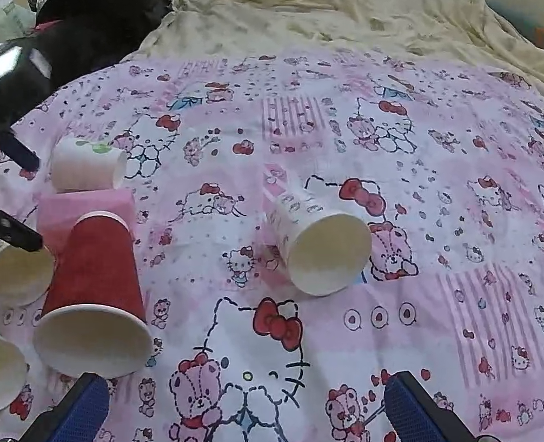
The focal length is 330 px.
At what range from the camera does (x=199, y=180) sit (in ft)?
1.214

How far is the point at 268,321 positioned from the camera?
0.806 feet

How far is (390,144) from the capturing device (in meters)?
0.391

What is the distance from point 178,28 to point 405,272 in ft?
3.358

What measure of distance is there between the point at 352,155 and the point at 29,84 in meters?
0.326

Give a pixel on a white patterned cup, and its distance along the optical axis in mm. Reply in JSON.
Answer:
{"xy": [323, 250], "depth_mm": 235}

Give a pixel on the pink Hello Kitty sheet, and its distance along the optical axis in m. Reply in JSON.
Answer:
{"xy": [369, 407], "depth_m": 0.192}

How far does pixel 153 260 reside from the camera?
0.961 feet

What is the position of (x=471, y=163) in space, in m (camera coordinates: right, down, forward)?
(0.250, -0.082, 0.363)

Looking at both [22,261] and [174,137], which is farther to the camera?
[174,137]

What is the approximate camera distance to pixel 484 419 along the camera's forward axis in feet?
0.547

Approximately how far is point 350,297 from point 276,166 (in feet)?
0.596

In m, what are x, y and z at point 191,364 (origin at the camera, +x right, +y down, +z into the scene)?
(-0.057, 0.101, 0.217)

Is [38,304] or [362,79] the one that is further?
[362,79]

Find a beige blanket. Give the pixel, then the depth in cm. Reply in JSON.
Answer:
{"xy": [369, 12], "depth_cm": 96.1}

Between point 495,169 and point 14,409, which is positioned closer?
point 14,409

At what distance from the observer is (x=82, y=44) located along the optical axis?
0.732 m

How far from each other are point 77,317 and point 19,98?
138 millimetres

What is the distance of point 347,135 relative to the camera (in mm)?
406

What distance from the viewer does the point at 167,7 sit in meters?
1.094
